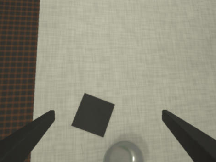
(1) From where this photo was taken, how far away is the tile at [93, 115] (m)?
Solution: Maybe 0.387 m.
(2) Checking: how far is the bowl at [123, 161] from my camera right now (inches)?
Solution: About 15.0 in from the camera.
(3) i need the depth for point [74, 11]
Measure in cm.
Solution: I'd estimate 42.3 cm.
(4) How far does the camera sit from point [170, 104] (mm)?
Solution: 425 mm.
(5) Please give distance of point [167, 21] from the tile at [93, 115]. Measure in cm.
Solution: 38.1 cm or so.
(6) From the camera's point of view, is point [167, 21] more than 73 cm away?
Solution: nope
